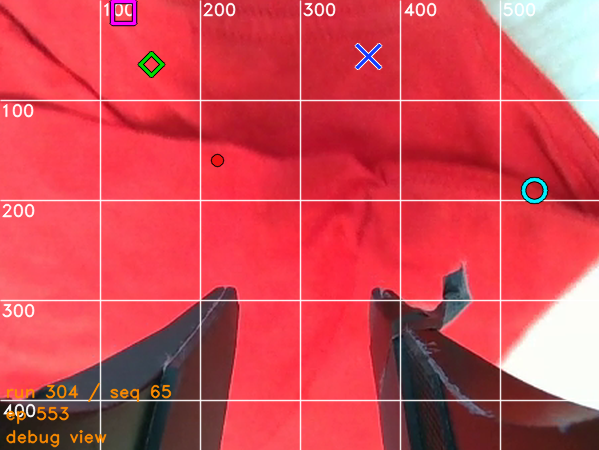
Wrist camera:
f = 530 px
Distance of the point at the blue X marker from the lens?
~0.156 m
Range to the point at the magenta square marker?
~0.175 m
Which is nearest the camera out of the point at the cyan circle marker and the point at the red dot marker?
the point at the cyan circle marker
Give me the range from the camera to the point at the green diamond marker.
~0.178 m
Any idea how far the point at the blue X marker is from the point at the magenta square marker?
~0.083 m
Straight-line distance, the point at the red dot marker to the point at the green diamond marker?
~0.038 m
